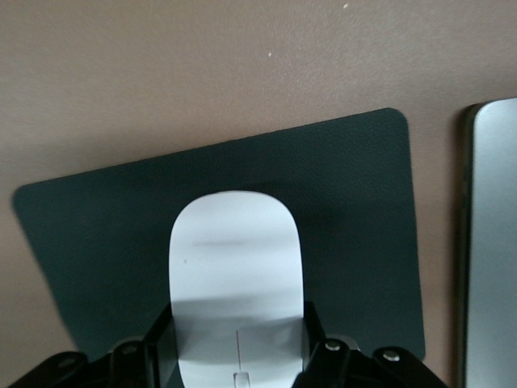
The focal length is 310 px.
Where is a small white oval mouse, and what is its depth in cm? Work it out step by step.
Position in the image: (236, 279)
Edges: (170, 289), (302, 289)
Size in pixels = 302 - 170 = 132 px
Physical size ≈ 6.1 cm
Depth = focal length * physical size / size in pixels = 310 * 6.1 / 132 = 14.3 cm
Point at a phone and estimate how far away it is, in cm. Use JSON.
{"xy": [489, 271], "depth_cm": 17.5}
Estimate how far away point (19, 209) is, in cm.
16.2
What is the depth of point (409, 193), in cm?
16.4
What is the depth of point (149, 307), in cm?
18.0
